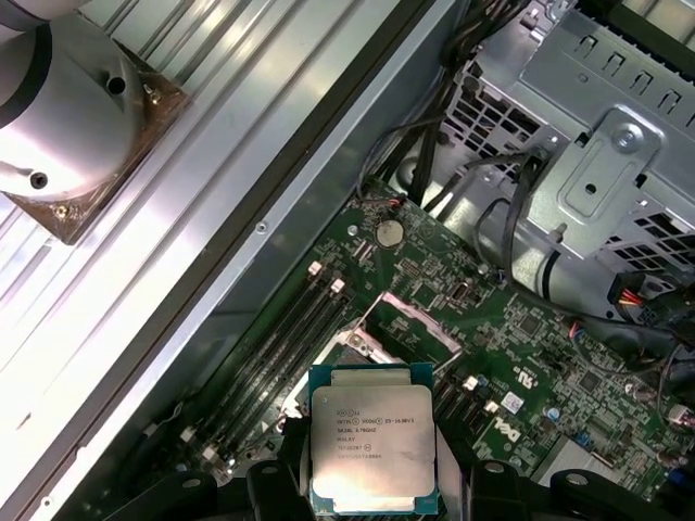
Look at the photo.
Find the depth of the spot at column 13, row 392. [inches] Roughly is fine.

13 in

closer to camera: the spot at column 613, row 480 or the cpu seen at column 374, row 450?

the cpu seen at column 374, row 450

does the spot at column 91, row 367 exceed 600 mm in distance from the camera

no

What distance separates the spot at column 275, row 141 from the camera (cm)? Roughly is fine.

34 cm

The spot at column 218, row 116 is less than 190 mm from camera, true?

no

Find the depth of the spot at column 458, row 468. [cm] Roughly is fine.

11 cm

